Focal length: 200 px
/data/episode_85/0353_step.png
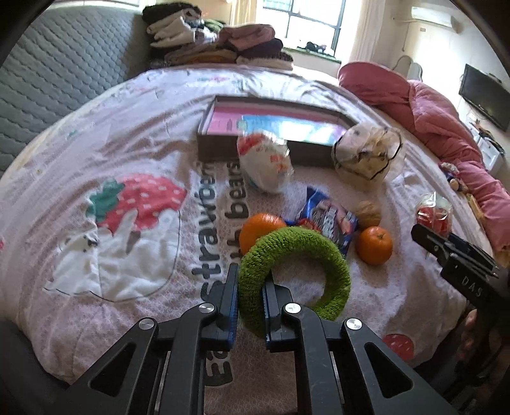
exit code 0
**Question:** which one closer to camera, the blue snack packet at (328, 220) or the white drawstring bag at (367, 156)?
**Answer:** blue snack packet

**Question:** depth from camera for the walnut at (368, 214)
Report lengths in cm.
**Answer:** 17.4

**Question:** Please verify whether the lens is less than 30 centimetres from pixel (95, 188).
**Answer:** yes

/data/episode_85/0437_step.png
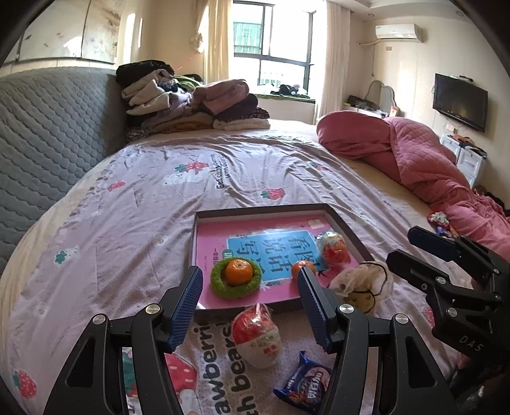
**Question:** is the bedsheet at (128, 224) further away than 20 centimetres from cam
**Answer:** yes

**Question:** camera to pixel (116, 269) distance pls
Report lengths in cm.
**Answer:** 27.7

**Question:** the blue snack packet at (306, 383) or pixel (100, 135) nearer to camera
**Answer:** blue snack packet at (306, 383)

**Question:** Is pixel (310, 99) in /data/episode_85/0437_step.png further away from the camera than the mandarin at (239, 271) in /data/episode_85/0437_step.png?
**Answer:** yes

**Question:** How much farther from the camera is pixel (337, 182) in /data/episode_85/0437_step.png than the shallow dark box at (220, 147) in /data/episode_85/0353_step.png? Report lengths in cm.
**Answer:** 37.3

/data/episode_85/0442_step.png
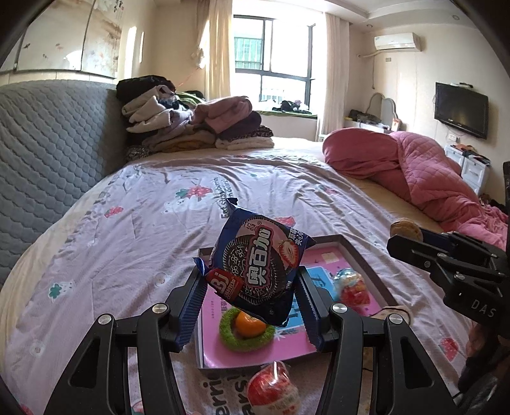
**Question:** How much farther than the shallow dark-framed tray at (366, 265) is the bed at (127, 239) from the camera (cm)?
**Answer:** 7.1

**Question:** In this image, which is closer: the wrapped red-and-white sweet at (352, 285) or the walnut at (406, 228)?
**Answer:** walnut

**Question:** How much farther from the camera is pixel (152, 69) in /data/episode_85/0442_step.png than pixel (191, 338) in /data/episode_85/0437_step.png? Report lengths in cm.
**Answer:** 162.6

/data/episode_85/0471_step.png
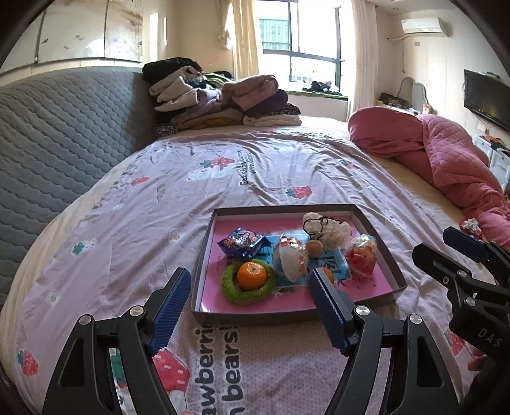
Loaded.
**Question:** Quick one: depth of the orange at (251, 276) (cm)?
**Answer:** 25.1

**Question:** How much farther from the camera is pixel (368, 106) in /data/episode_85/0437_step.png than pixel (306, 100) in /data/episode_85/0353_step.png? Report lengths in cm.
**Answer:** 188.7

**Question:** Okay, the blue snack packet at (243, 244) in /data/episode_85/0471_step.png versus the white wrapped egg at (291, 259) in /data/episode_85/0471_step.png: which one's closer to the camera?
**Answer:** white wrapped egg

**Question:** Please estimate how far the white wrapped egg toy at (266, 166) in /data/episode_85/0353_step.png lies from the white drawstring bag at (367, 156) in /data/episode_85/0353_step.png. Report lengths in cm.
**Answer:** 15.1

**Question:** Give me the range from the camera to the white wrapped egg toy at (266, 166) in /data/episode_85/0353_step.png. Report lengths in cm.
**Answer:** 17.5

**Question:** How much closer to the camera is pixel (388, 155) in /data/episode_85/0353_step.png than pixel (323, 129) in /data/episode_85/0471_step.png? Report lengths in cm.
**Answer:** 86.2

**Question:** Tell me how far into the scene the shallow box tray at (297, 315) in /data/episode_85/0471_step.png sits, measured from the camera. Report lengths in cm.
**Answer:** 20.7

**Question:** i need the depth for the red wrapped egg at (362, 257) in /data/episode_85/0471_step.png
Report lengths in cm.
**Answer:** 24.9

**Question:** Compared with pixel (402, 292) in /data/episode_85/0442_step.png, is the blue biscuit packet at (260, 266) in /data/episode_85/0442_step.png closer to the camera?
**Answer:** yes

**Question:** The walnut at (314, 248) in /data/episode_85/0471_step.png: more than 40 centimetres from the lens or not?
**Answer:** no

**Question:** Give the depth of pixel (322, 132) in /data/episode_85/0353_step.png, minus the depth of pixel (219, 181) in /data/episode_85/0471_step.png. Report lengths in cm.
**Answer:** -18.4

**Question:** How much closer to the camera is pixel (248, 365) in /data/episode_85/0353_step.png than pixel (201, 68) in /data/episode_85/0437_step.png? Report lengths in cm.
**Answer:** 187.2

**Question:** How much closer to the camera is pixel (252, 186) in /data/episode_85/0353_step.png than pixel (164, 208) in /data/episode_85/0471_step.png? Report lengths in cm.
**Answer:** 23.0

